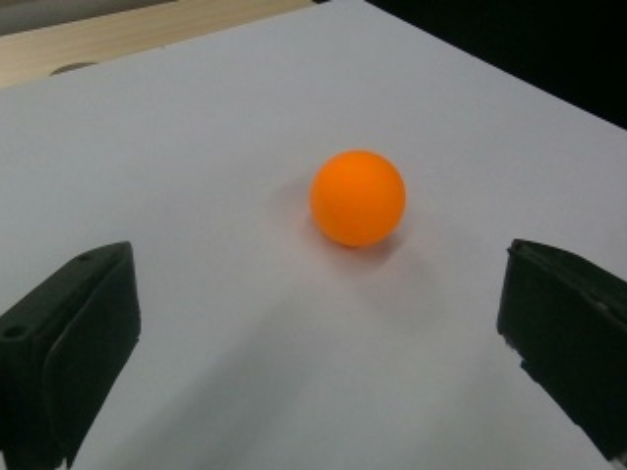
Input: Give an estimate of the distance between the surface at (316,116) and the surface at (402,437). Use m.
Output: 0.179 m
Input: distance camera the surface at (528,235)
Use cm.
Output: 22.0 cm
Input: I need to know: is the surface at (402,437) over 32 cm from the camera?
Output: No
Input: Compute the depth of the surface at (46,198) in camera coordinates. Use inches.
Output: 6.9 in
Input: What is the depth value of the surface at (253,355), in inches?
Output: 5.9 in
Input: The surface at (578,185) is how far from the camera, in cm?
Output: 25.9 cm
